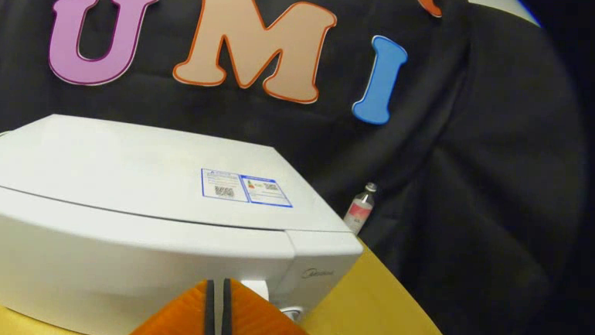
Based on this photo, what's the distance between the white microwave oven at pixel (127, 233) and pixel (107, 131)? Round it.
0.22 m

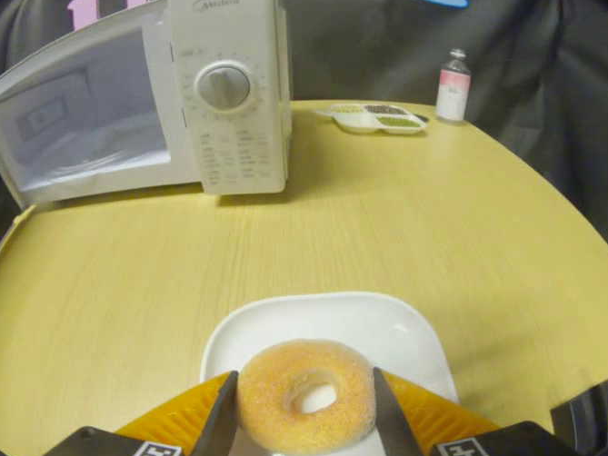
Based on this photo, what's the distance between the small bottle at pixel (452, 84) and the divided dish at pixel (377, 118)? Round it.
0.19 m

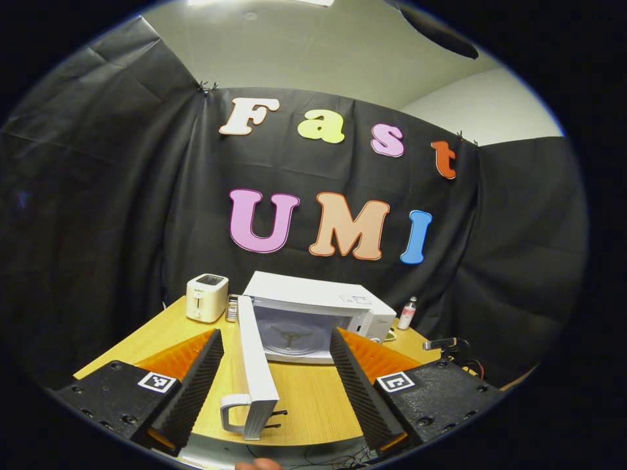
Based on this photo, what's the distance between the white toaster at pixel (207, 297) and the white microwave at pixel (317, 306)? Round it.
0.38 m

